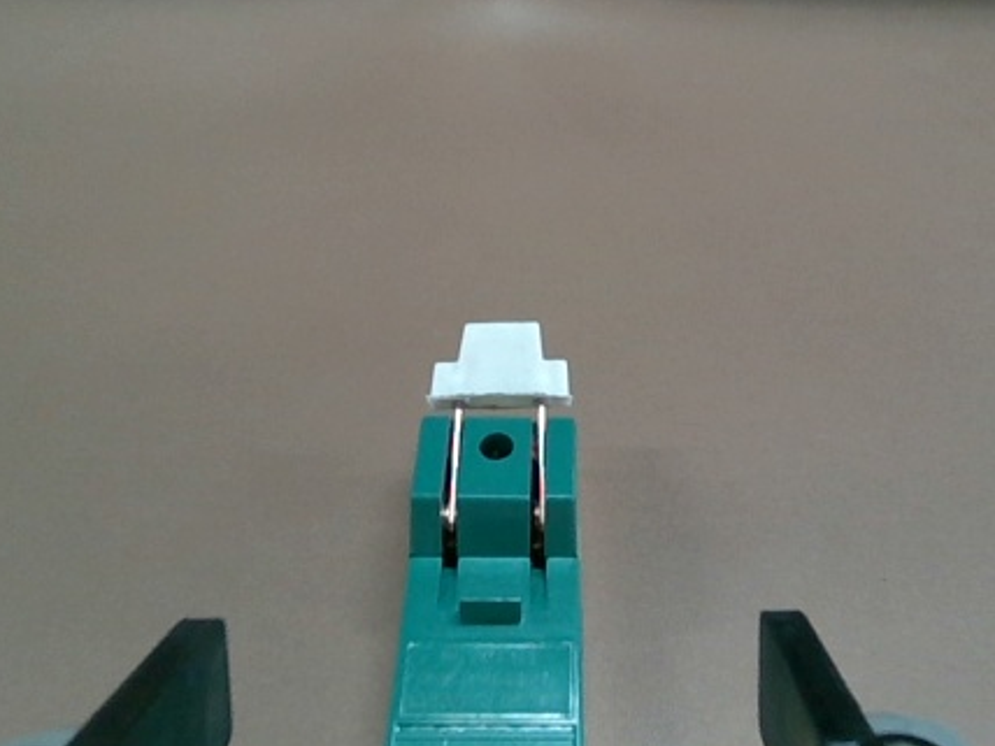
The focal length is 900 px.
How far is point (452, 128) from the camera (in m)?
0.43
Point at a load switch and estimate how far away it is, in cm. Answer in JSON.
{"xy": [491, 644], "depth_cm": 20.4}
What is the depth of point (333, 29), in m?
0.51
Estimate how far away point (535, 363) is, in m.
0.25
